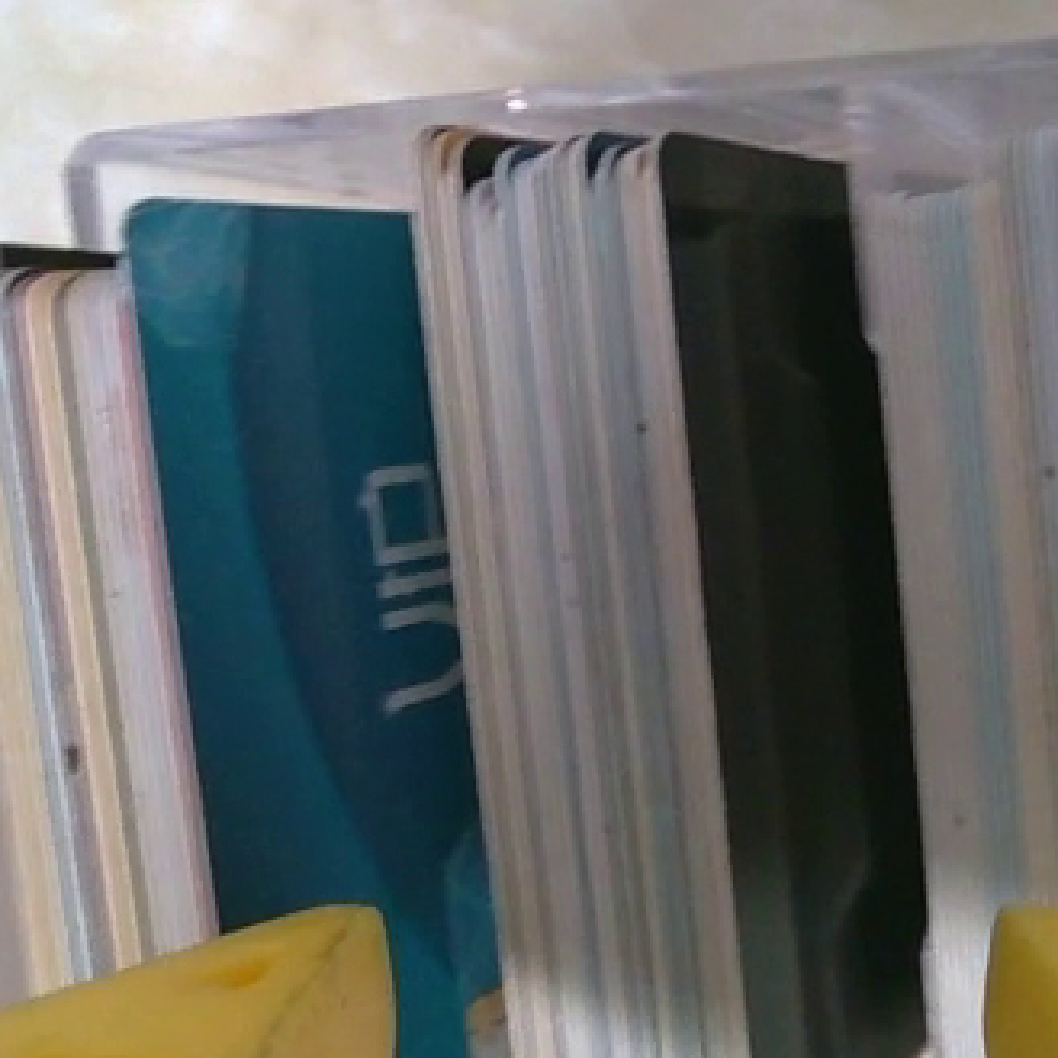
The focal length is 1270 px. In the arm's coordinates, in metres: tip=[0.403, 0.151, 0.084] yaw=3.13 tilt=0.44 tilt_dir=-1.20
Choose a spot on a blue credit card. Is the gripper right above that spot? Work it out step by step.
Blue credit card: pixel (278, 313)
Where the gripper would land: (697, 950)
Offset right in the picture ≈ -0.031 m
Offset up in the picture ≈ 0.048 m
Picture right, in the arm's axes = (cos(yaw), sin(yaw)) = (cos(3.13), sin(3.13)) = (-1.000, 0.012)
Picture up, in the arm's axes = (-sin(yaw), cos(yaw)) = (-0.012, -1.000)
Move = offset right × picture right + offset up × picture up = -0.031 × (-1.000, 0.012) + 0.048 × (-0.012, -1.000) = (0.030, -0.048) m
New position = tip + move = (0.403, 0.151) + (0.030, -0.048) = (0.433, 0.103) m
Length of the move = √(0.030² + (-0.048)²) = 0.057 m
Lined up (within 0.02 m)? 0.057 ≥ 0.02, so no
